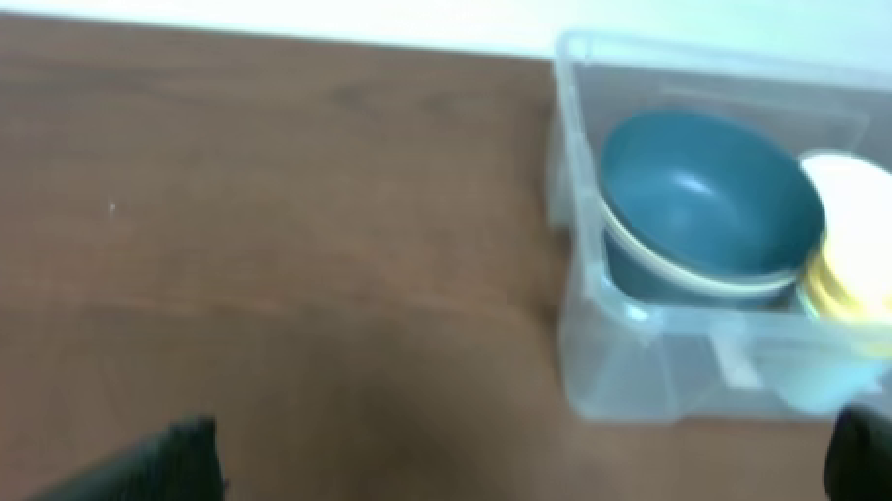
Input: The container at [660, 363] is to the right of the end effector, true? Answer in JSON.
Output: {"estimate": true}
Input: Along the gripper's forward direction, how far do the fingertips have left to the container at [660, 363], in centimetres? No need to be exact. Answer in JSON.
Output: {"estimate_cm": 21}
